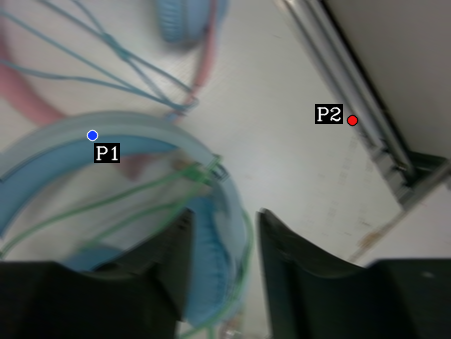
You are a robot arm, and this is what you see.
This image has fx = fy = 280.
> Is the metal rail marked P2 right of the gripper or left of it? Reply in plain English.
Right, judging by the image.
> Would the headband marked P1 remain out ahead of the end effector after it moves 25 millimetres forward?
Yes
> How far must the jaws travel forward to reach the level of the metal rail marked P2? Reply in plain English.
About 173 millimetres along the axis.
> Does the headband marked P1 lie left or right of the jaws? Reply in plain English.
The headband marked P1? left.
